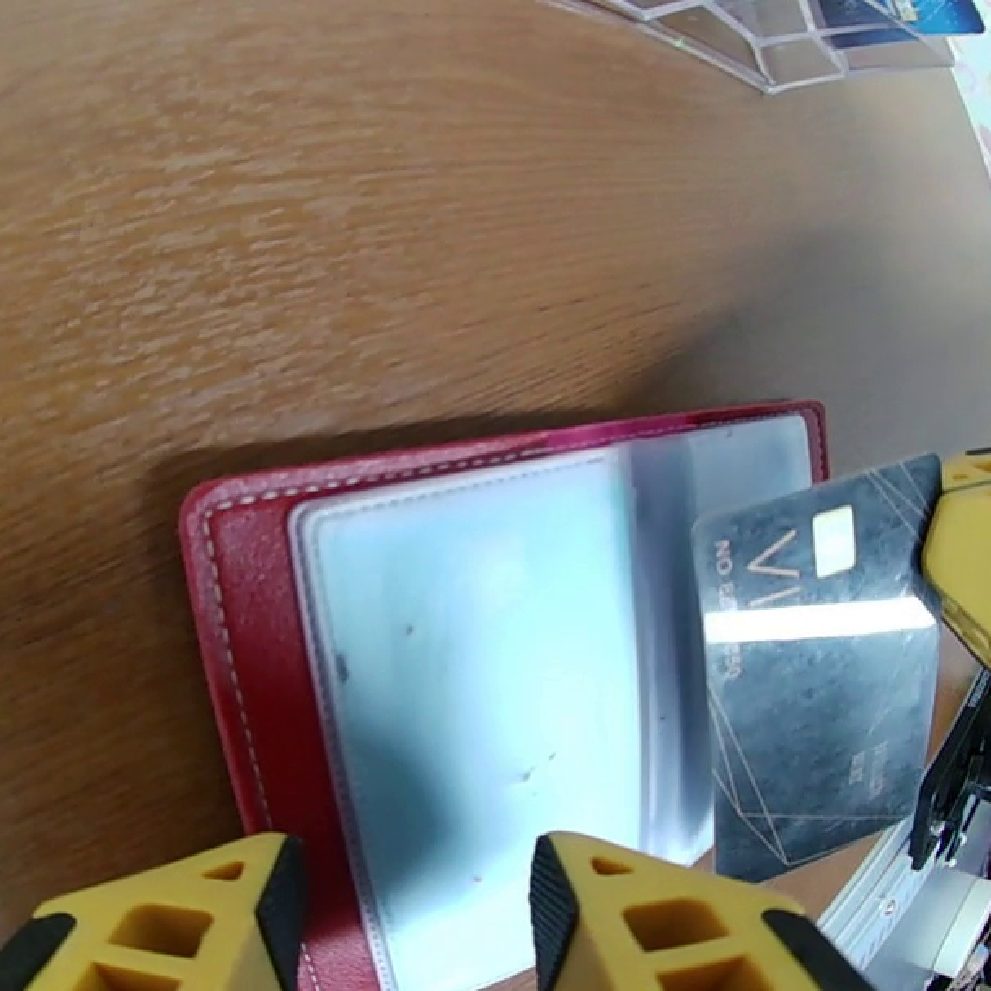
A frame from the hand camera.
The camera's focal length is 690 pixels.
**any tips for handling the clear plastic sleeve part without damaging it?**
Grip it gently near the stitched border so the thin plastic doesn't crease or tear.

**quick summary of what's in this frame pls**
Yellow gripper fingers reach over a red stitched holder with a clear plastic sleeve on a wooden table, while another yellow gripper at the right holds a black chip card.

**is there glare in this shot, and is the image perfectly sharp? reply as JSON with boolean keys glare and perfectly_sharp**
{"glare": true, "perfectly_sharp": false}

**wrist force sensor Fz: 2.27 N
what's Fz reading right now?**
2.27 N

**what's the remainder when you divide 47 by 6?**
The remainder is 5, since 6 times 7 is 42.

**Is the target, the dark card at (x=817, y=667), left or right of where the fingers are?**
right

